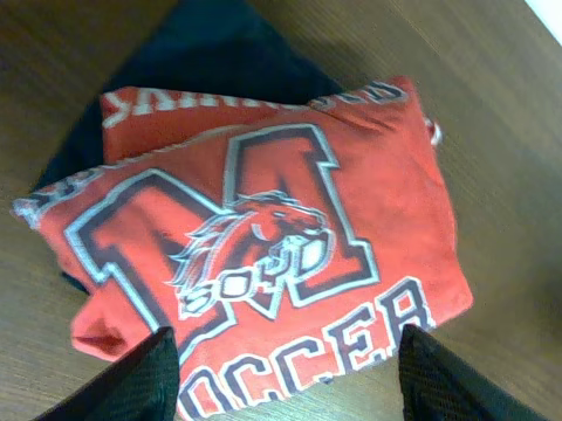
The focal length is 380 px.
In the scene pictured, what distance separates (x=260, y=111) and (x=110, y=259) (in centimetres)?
12.7

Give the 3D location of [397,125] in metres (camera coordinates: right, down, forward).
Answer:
(0.073, -0.053, 0.235)

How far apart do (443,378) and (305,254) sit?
0.146 meters

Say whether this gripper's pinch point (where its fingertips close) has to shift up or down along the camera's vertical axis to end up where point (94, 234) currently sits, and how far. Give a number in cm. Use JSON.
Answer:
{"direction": "up", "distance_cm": 2.2}

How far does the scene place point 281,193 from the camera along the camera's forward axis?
0.694 feet

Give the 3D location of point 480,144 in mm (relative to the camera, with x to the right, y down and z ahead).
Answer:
(231, -76, 432)

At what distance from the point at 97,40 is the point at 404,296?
286 millimetres

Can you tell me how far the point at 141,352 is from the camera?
7.8cm

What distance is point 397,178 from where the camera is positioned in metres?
0.239

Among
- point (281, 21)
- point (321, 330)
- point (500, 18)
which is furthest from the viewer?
point (500, 18)

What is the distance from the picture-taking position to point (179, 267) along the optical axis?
0.650 feet

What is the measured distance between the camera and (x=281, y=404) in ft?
1.138

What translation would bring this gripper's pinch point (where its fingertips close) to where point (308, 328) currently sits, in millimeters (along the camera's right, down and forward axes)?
(14, 34, 123)

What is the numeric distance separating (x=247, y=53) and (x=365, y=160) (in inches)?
4.56

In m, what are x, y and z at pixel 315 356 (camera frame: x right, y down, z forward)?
(0.021, 0.087, 0.225)

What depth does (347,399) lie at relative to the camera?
37.2 cm

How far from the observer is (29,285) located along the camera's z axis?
27.4 cm

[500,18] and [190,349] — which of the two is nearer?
[190,349]

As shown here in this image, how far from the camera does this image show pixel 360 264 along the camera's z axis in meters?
0.223

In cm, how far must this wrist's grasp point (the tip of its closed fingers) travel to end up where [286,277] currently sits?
11.5

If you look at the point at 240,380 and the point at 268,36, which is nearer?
the point at 240,380

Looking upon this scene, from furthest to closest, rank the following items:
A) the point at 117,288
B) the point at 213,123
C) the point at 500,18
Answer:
1. the point at 500,18
2. the point at 213,123
3. the point at 117,288

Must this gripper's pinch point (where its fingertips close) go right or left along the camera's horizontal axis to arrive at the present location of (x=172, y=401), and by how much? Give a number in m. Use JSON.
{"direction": "left", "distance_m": 0.027}

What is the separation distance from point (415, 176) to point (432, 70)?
219 millimetres

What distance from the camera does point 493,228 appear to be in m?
0.441

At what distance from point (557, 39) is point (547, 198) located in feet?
0.679

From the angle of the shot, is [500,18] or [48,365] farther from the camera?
[500,18]
